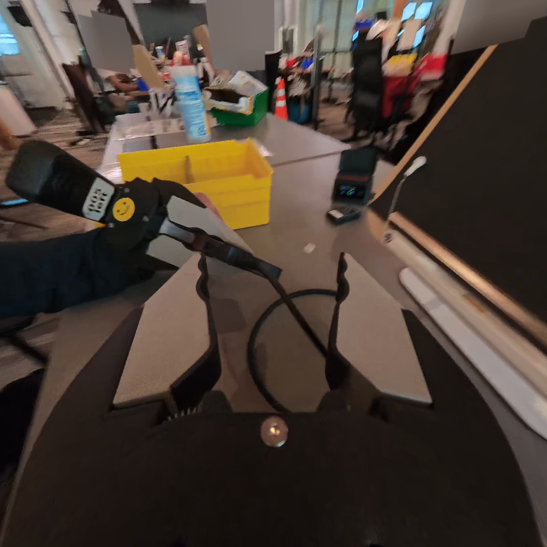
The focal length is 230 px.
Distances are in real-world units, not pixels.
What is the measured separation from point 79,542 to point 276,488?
0.032 m

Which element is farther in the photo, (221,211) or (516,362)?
(221,211)

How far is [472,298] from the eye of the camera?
0.189m

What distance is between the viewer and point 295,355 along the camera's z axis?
257 mm

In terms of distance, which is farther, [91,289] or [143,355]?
[91,289]

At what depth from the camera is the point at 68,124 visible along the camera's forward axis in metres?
4.727

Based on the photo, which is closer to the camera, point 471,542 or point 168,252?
point 471,542

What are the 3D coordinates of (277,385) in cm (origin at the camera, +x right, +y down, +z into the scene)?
(0.4, 11.4, 23.4)

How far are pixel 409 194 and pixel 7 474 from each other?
0.575 metres

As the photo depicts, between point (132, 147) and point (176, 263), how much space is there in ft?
2.951

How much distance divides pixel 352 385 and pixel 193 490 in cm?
4.6

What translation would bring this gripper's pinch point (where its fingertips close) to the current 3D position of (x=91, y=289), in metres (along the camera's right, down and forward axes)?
(-0.248, 0.036, 0.159)

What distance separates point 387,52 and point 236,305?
5203 mm

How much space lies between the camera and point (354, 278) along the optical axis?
10.6 cm

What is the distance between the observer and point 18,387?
0.386 metres

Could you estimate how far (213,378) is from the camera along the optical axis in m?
0.074

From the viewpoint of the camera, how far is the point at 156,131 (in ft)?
3.345

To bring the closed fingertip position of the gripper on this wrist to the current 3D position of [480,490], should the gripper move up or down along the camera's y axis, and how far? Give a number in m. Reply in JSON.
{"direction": "down", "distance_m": 0.056}

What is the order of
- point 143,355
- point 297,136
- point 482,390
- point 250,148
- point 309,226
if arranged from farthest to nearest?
point 297,136 > point 250,148 > point 309,226 > point 482,390 > point 143,355

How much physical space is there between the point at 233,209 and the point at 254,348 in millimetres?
248

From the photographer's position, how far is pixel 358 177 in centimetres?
46.3

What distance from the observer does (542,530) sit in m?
0.159

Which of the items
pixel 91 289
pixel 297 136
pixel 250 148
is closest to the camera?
pixel 91 289

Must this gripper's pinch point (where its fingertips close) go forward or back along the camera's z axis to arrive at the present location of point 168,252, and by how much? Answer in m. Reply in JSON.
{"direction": "forward", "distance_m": 0.073}

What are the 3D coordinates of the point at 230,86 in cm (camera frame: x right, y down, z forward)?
(-17.6, -76.5, 94.0)

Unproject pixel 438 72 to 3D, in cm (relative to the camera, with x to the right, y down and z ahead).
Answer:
(153.8, -187.2, 214.1)

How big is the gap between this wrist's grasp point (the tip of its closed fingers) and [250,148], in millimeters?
435
